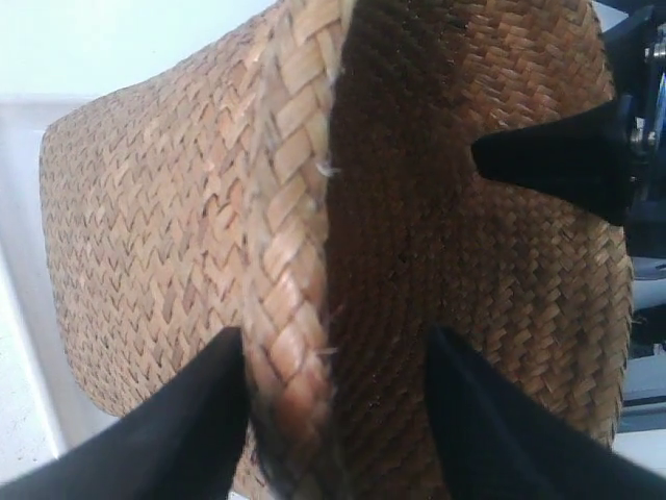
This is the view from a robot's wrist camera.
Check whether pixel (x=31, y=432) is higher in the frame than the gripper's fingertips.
no
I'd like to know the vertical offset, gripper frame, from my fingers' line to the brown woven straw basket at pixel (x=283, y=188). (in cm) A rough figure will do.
up 5 centimetres
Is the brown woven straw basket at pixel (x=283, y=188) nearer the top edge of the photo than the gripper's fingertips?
yes
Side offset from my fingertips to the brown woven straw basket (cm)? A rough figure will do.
left 1 centimetre
